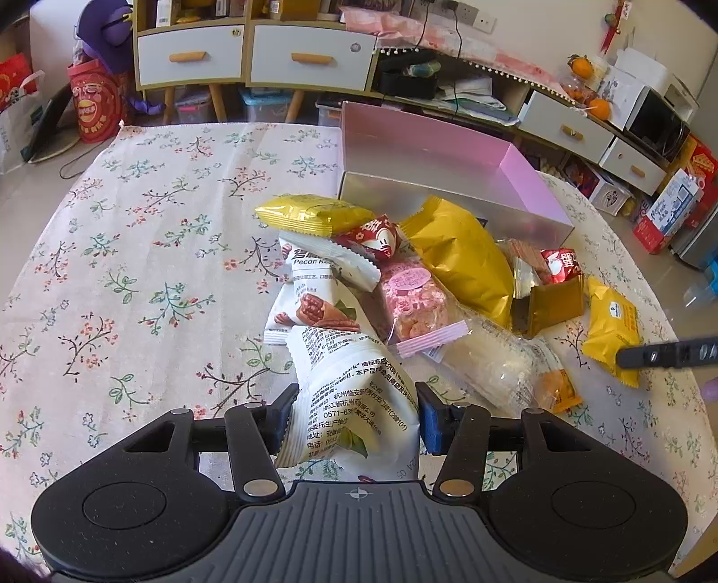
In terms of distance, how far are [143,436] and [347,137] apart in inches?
16.09

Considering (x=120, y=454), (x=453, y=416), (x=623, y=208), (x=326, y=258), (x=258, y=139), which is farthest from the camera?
(x=623, y=208)

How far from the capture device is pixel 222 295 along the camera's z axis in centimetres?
22.5

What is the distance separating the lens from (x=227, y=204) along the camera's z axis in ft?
0.927

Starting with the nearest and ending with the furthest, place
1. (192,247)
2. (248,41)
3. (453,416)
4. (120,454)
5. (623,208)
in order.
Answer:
(120,454), (453,416), (192,247), (248,41), (623,208)

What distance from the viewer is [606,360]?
0.227 meters

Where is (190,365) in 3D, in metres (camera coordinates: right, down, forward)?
(-0.107, 0.035, 0.190)

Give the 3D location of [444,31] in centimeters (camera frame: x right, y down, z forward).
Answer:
(27.0, -89.8, 77.4)

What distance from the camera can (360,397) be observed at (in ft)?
0.383

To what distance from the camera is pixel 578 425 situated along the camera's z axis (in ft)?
0.679

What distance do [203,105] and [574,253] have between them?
1153 millimetres

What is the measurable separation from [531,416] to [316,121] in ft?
4.008

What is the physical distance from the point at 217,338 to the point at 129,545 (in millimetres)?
178

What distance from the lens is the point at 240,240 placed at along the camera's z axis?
0.852 ft

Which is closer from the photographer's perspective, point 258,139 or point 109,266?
point 109,266

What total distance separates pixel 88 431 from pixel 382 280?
217 mm

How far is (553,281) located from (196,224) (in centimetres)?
33.2

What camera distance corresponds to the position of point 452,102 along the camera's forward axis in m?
0.929

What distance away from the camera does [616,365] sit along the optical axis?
8.32 inches

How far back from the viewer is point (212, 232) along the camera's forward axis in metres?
0.258

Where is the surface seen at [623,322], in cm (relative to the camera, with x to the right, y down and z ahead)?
(23.7, 1.1, 23.3)

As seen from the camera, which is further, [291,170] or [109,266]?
[291,170]
